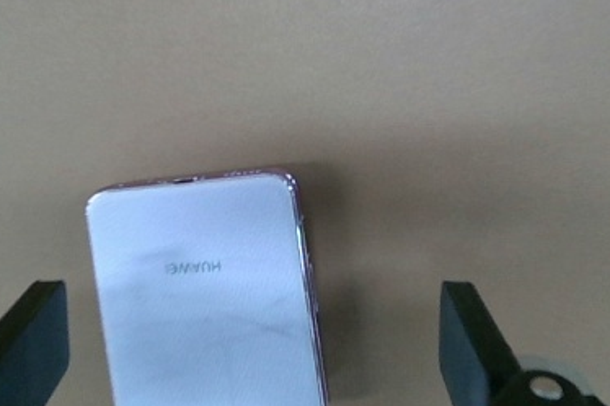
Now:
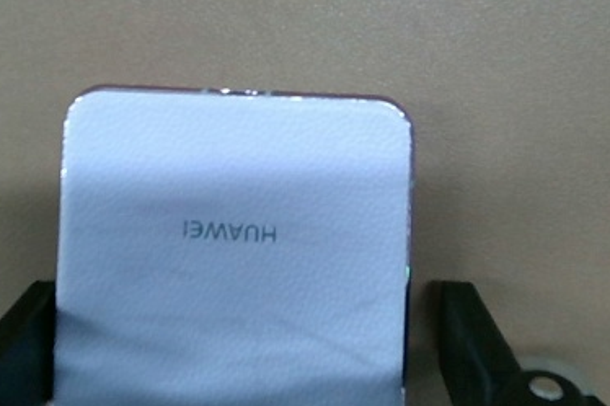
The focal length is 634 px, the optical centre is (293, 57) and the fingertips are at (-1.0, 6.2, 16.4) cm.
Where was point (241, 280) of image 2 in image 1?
[205, 295]
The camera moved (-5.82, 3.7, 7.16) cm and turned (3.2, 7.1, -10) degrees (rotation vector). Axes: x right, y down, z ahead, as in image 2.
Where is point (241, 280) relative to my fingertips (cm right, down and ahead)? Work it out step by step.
Match in image 1: (205, 295)
Lens distortion: small
With the camera's turn undone = (205, 295) rotated by (-3.2, -7.1, 10) degrees = (75, 317)
Shift in x = 75 - 241 = -166 px
Pixels from centre = 75 - 293 = -218 px
Depth = (focal length · move right - pixels from centre · move ahead) / shift = (634 · (-5.82) - (-218) · 7.16) / (-166) = (-3689.88 - (-1560.88)) / (-166) = -2129 / (-166) = 12.8 cm
Right of the camera = (x - centre x) · depth / focal length = (241 - 293) · 12.8 / 634 = -1.0 cm
Down from the camera = (y - centre y) · depth / focal length = (280 - 57) · 12.8 / 634 = 4.5 cm
Offset = (right, down, depth) - fingertips = (-1.0, 4.5, 12.8) - (-1.0, 6.2, 16.4) = (0.0, -1.7, -3.6) cm
Between the fingers? no
